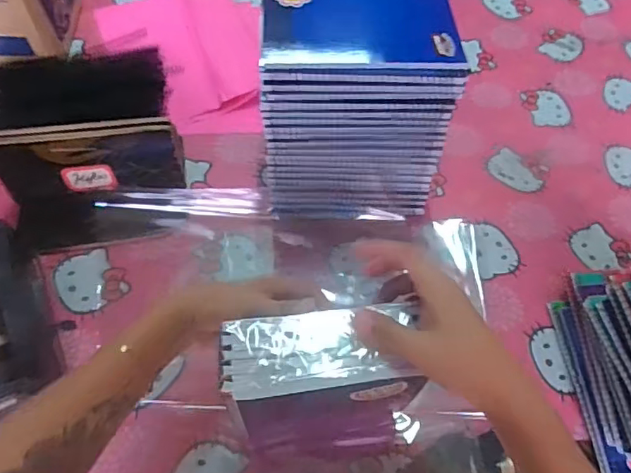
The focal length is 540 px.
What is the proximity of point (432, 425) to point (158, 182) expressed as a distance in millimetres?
436

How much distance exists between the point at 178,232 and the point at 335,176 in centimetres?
21.3

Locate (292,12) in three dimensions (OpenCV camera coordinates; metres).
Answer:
(-0.023, -0.232, 0.555)

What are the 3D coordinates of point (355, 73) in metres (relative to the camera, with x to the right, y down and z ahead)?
(0.040, -0.159, 0.522)

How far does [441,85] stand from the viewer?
1.705 ft

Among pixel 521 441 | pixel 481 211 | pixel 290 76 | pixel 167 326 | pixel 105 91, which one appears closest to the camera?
pixel 521 441

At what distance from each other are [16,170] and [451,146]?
21.94 inches

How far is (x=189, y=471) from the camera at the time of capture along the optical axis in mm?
548

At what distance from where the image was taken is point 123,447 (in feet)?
1.84

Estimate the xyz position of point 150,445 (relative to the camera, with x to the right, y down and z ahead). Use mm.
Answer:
(-164, 210, 564)

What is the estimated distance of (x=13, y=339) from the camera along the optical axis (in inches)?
21.78

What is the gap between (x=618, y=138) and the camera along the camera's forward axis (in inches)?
31.51

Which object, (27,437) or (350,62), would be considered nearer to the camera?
(27,437)

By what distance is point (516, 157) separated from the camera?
2.529 ft

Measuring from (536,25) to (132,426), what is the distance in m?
0.90

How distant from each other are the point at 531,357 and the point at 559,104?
0.43 metres

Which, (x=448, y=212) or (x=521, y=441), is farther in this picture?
(x=448, y=212)

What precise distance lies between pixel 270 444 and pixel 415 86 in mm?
386

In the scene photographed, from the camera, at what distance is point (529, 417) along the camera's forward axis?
35.3 cm

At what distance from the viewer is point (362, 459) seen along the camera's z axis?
0.55m

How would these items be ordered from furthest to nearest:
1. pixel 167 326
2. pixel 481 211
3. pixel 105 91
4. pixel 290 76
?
pixel 105 91 → pixel 481 211 → pixel 290 76 → pixel 167 326

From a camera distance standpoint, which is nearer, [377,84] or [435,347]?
[435,347]

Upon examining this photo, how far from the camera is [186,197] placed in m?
0.72
